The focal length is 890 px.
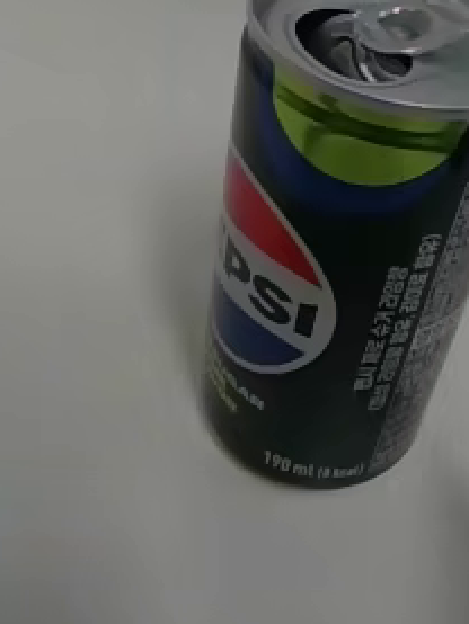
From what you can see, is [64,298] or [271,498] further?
[64,298]

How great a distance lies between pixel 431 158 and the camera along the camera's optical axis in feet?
0.433

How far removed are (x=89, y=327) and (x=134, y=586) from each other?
69 millimetres

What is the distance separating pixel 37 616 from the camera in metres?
0.175

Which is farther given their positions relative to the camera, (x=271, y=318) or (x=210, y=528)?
(x=210, y=528)

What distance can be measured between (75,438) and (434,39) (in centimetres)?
11.7

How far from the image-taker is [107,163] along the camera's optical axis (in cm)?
27.2

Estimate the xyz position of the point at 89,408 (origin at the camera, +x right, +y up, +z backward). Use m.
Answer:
(-0.032, -0.021, -0.209)

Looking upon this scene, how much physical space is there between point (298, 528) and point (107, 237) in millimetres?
100

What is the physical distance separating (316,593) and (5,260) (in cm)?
11.8

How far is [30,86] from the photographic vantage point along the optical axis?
0.975 ft

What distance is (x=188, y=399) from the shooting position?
21.4 cm

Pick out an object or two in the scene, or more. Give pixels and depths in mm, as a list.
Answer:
- small dark aluminum can [375,224]: 142 mm

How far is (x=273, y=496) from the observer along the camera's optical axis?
197mm

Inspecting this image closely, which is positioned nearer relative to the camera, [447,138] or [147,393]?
[447,138]

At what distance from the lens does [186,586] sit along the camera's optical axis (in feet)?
0.594

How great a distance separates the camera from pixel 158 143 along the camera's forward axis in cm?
28.2

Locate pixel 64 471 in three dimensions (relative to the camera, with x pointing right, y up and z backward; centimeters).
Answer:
(-3.5, -3.3, -19.7)
